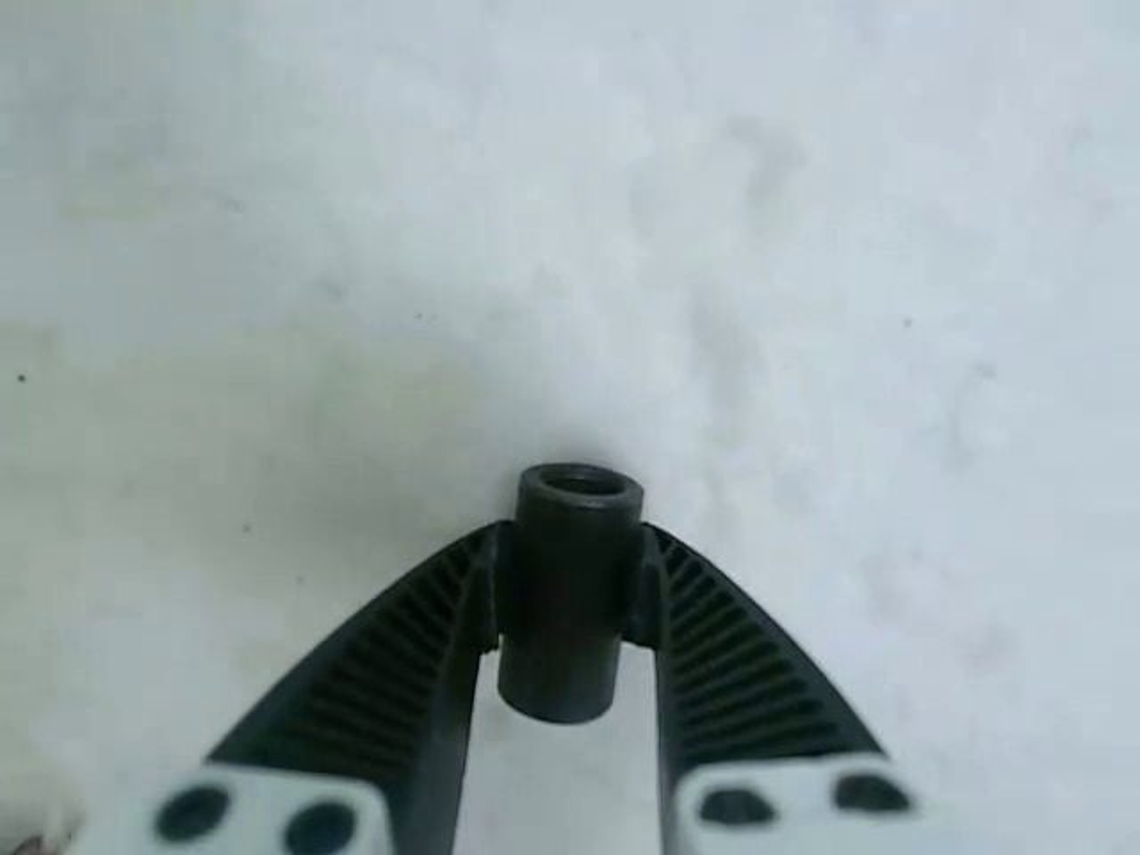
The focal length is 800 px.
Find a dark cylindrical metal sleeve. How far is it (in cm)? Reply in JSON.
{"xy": [563, 583], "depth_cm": 11.6}
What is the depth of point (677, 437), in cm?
11.7
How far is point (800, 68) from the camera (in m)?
0.096
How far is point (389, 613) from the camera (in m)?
0.104
